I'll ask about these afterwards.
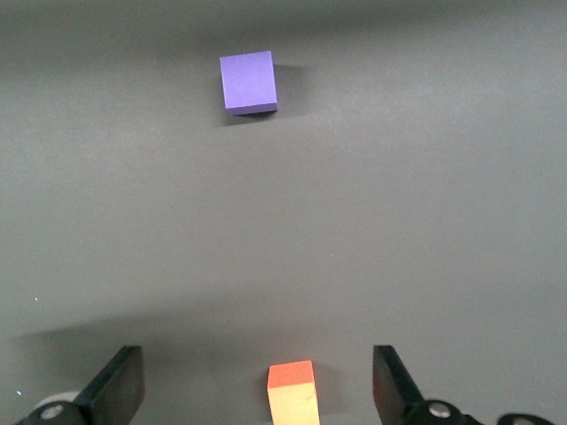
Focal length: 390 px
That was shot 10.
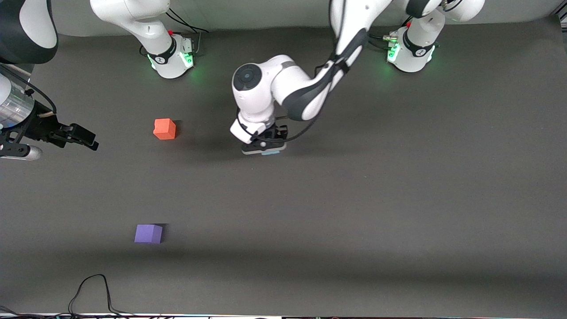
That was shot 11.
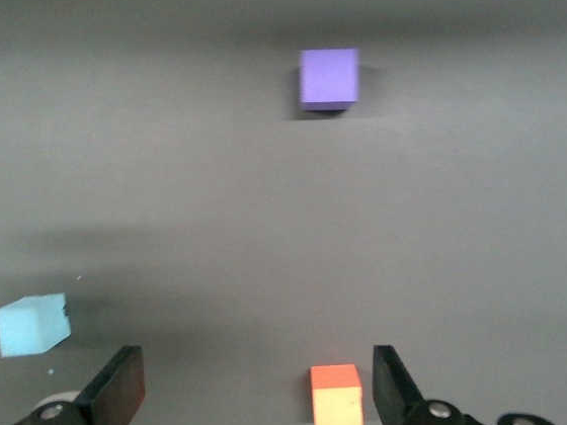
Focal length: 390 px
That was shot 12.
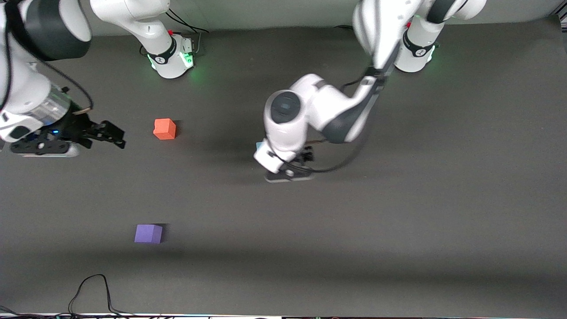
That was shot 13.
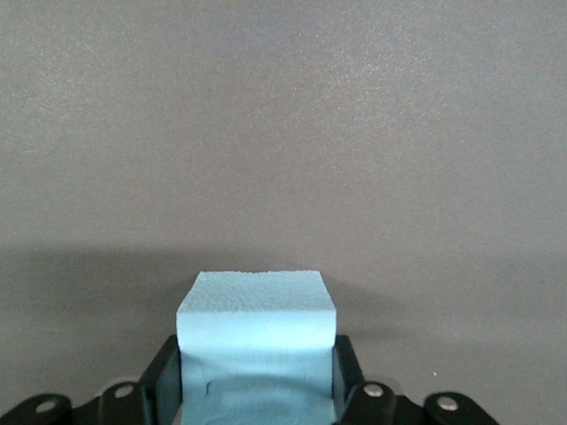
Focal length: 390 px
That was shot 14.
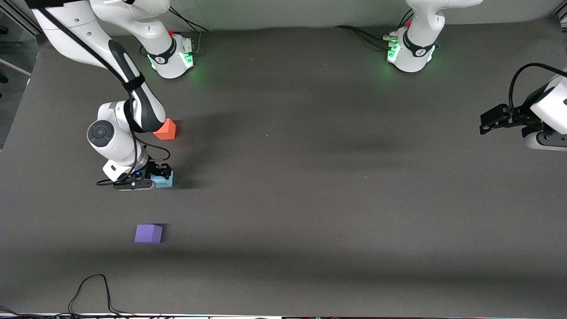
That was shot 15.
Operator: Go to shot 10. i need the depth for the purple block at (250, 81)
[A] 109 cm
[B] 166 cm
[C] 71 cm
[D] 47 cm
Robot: [D]
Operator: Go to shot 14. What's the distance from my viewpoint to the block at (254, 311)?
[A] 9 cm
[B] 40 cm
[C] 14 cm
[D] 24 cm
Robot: [C]
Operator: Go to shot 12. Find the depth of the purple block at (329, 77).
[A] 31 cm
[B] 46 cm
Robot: [B]
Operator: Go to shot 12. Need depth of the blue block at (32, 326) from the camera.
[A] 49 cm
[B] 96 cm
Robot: [A]
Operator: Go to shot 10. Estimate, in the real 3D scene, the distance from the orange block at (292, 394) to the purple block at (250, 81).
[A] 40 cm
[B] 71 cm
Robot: [A]
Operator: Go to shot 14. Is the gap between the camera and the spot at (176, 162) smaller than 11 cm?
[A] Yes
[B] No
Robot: [B]
